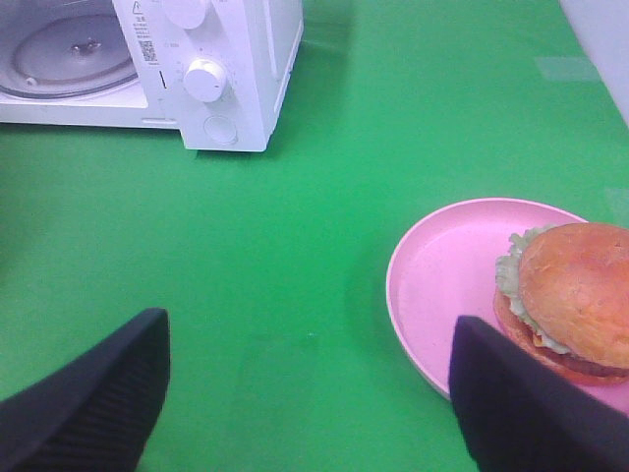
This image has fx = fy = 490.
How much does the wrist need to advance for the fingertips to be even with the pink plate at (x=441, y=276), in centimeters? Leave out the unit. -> 27
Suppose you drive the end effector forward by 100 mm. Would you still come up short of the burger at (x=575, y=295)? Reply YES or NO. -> YES
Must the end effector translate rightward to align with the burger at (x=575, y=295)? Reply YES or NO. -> YES
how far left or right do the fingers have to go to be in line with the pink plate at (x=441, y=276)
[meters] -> 0.11 to the right
